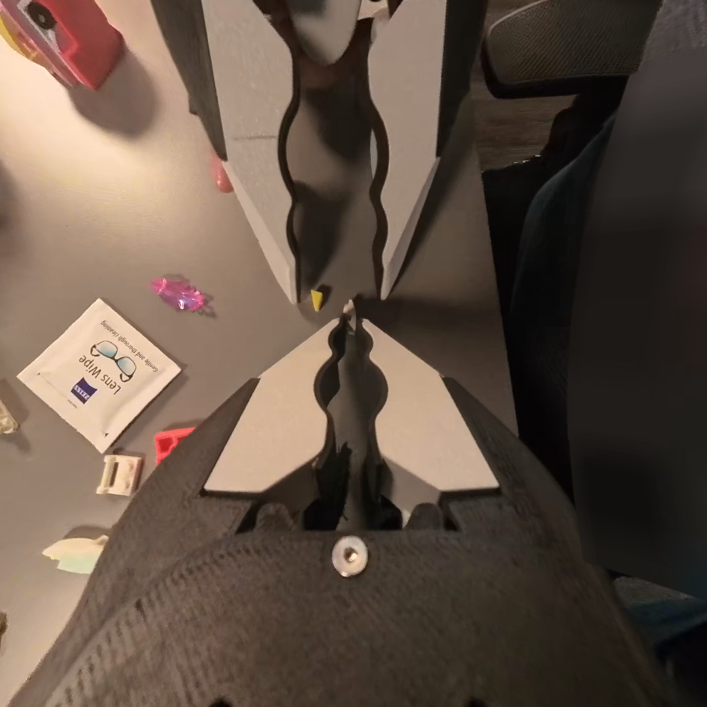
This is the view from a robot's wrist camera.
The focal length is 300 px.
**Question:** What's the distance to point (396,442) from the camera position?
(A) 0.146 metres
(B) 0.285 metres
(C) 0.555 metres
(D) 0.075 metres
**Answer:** (D)

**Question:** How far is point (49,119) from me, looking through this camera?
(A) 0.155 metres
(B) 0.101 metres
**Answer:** (A)

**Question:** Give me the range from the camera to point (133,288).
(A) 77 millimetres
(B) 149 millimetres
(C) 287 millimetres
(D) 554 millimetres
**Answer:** (B)

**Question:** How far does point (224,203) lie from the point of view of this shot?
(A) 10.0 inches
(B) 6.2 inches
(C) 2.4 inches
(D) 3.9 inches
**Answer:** (B)

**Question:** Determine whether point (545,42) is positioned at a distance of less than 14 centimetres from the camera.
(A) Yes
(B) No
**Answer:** (B)

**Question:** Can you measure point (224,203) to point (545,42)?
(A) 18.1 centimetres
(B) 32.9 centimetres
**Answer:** (B)

